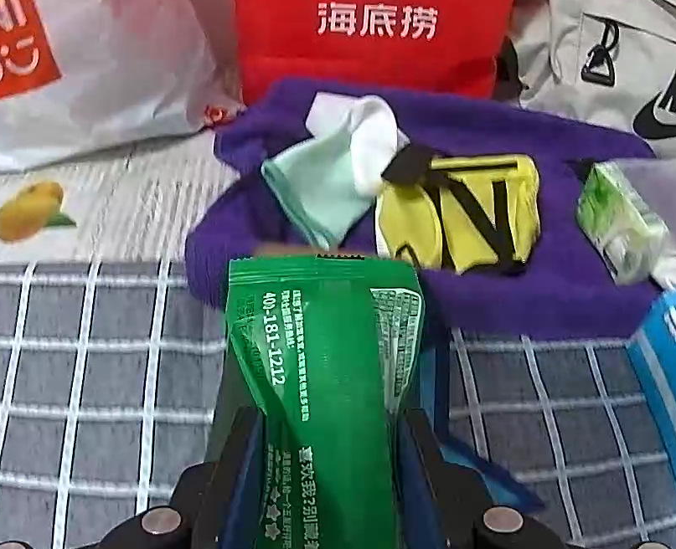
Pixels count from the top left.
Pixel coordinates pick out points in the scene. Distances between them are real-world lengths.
The vector from point 87,226 to point 331,498 has a length of 29.3 centimeters.
Point 33,427 lies at roughly 22.5 centimeters from the camera.
Point 531,126 is at a depth of 41.2 centimeters.
The scene depth at point 157,268 is 28.6 centimeters.
Point 380,119 is at a depth of 31.3 centimeters.
For point 331,498 versus point 87,226, the deeper object is point 87,226.
